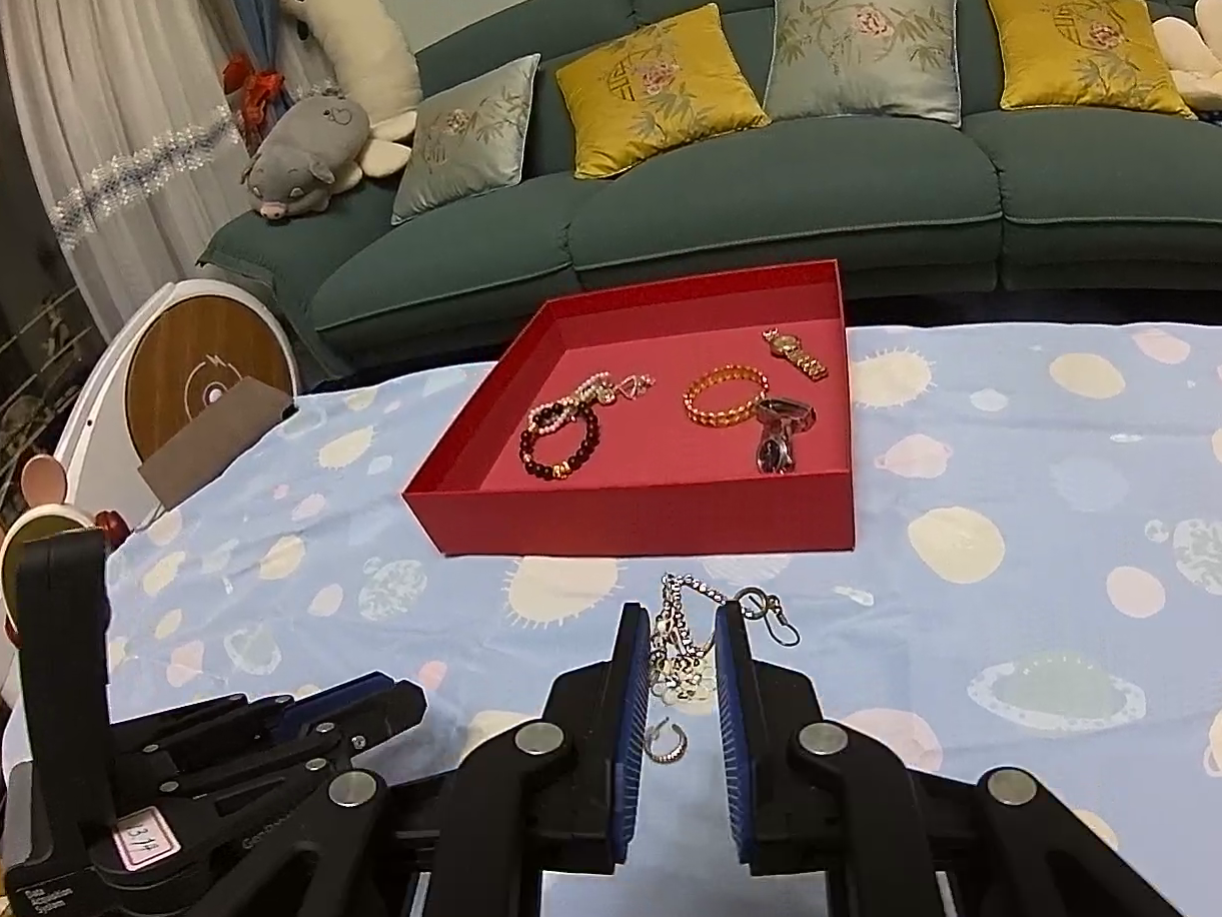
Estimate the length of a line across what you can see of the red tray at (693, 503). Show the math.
Real size ≈ 25.0 cm
Edge pixels: (453, 420), (848, 404)
Size in pixels = √((848 - 453)² + (420 - 404)²) = 395 px
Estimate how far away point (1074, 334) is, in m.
0.36
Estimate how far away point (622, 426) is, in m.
0.41
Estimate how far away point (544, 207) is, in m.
1.07
